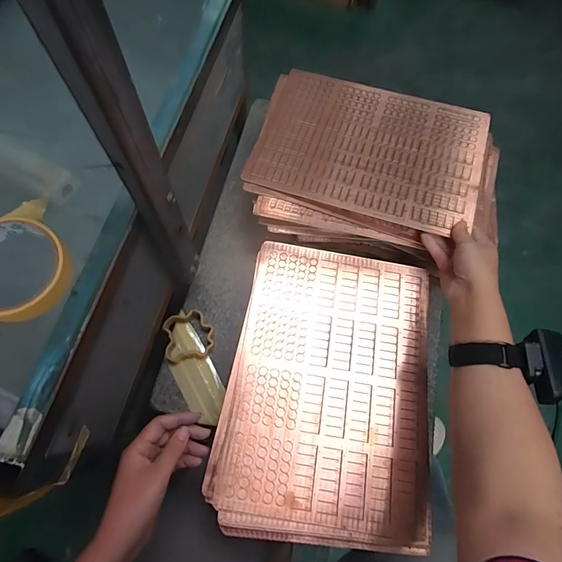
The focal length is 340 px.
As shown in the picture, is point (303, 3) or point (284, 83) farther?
point (303, 3)

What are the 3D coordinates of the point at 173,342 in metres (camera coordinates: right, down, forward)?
(-0.162, 0.093, 0.518)

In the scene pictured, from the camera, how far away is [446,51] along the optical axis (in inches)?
66.49

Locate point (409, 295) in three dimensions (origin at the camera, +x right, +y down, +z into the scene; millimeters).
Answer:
(179, 20, 482)

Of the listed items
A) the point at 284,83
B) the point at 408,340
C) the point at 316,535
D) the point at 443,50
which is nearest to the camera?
the point at 316,535

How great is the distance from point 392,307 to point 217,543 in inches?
16.02

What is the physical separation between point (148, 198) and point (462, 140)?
18.40 inches

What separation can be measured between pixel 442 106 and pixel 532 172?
97.5 centimetres

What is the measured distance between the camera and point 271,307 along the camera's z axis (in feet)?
1.522

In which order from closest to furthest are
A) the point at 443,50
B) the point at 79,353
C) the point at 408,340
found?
1. the point at 79,353
2. the point at 408,340
3. the point at 443,50

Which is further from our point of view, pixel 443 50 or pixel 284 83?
pixel 443 50

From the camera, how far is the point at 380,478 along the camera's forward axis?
402mm

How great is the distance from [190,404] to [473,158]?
0.549 metres

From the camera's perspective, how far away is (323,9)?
4.997ft

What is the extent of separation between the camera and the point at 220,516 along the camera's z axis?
38.1cm

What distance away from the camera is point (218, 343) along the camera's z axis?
533 mm

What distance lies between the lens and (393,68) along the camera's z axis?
135.3 centimetres

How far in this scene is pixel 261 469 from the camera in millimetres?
397

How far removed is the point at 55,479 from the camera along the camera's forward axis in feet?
1.015

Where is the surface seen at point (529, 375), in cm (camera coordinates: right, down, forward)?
(24.6, 9.3, 34.0)

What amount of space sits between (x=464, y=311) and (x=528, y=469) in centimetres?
16.3

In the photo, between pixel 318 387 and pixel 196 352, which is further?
pixel 196 352

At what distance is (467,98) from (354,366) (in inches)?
53.62
